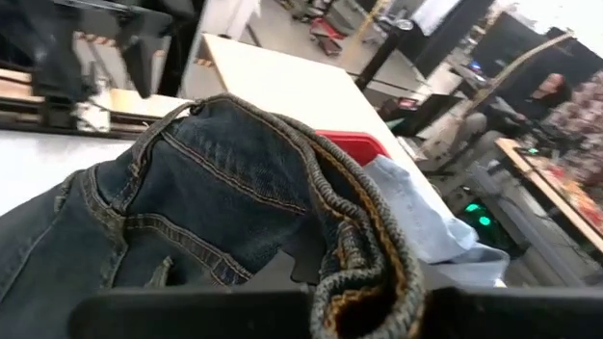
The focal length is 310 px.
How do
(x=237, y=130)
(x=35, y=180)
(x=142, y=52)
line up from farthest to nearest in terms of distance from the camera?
(x=35, y=180) → (x=142, y=52) → (x=237, y=130)

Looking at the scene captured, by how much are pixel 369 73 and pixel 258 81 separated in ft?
5.636

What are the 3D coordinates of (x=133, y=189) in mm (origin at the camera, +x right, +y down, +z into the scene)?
(-96, 11, 176)

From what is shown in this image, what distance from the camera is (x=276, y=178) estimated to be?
140 mm

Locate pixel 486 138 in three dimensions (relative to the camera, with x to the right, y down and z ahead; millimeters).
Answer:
(1339, -226, 2227)

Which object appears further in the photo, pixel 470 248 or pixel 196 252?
pixel 470 248

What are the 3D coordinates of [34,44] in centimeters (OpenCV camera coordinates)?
(-20.6, -9.6, 23.9)

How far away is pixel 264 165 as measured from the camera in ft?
0.467

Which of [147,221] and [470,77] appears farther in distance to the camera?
[470,77]

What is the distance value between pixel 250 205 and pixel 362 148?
0.678 m

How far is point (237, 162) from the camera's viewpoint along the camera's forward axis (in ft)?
0.492

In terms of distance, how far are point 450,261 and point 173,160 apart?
0.579 meters

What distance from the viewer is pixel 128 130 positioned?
2.360 ft

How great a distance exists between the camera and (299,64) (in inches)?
57.50

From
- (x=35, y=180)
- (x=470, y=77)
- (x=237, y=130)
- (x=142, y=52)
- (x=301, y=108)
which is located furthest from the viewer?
(x=470, y=77)

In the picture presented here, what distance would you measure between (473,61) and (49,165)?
260.7cm

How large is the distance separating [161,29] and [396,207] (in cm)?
54.0

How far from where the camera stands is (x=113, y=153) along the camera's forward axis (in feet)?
2.206

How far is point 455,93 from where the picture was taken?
2368mm

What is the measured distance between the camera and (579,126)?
219.4 centimetres

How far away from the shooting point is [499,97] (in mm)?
2078

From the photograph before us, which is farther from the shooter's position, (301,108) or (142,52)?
(301,108)
